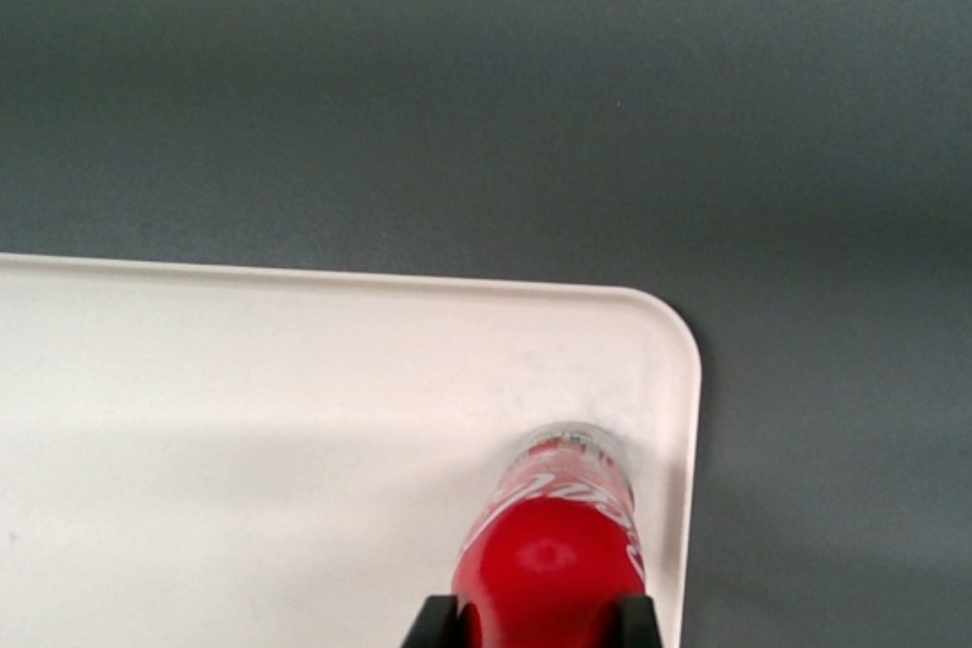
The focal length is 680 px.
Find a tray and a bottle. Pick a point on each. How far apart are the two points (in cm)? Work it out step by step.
Tray: at (253, 459), depth ≈ 28.8 cm
Bottle: at (551, 557), depth ≈ 13.9 cm
Gap in the image plane ≈ 13.2 cm
Depth gap = 28.8 − 13.9 = 14.9 cm
Distance = √(gap in the image plane² + depth gap²) = √(13.2² + 14.9²) = 19.9 cm
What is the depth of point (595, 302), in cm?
27.6
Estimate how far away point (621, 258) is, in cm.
27.6
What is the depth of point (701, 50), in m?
0.27
